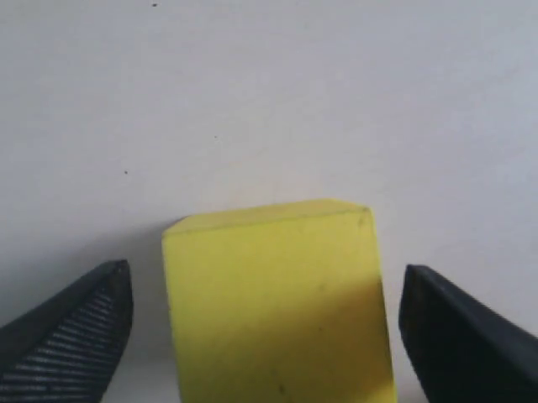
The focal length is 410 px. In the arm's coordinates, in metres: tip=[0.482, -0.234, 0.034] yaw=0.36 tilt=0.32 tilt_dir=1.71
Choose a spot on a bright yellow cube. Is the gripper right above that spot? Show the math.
Bright yellow cube: at (277, 306)
Spot straight below the gripper: (273, 293)
Gap right in the picture ≈ 0.001 m
Gap up in the picture ≈ 0.000 m
Picture right, in the arm's axes = (cos(yaw), sin(yaw)) = (cos(0.36), sin(0.36)) = (0.936, 0.352)
Picture up, in the arm's axes = (-sin(yaw), cos(yaw)) = (-0.352, 0.936)
Move = gap right × picture right + gap up × picture up = 0.001 × (0.936, 0.352) + 0.000 × (-0.352, 0.936) = (0.001, 0.000) m
Target = tip + move = (0.482, -0.234) + (0.001, 0.000) = (0.483, -0.234) m
Length of the move = √(0.001² + 0.000²) = 0.001 m
Lined up (within 0.02 m)? 0.001 < 0.02, so yes
